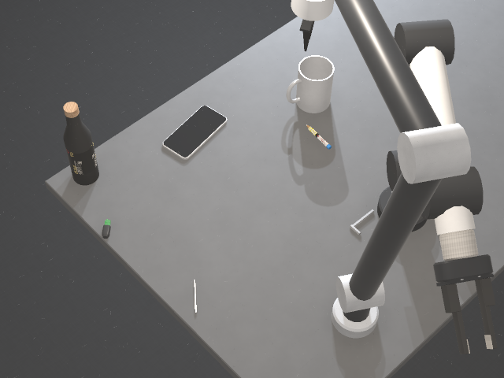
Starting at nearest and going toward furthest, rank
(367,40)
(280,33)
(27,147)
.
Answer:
(367,40) → (280,33) → (27,147)

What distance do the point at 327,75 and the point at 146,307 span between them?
111.6cm

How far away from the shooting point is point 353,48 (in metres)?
2.27

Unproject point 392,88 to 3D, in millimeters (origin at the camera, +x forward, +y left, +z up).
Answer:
(1249, -199, 142)

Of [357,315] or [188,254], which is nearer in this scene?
[357,315]

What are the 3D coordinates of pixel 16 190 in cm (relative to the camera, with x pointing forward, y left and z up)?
(313.0, 83.8, -0.4)

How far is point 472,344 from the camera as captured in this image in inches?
109.93

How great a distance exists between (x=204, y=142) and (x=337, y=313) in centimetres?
54.5

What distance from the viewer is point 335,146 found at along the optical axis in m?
2.07

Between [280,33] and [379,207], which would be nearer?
[379,207]

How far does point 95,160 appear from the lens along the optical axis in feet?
6.44

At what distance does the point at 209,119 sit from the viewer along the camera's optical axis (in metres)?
2.11

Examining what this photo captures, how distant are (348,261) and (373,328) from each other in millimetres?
172

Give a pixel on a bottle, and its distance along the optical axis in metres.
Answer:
(79,147), 1.887 metres

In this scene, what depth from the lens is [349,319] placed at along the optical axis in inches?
69.15

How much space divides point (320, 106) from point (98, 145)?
135.7 centimetres

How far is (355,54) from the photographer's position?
88.71 inches

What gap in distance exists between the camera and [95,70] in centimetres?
348.5
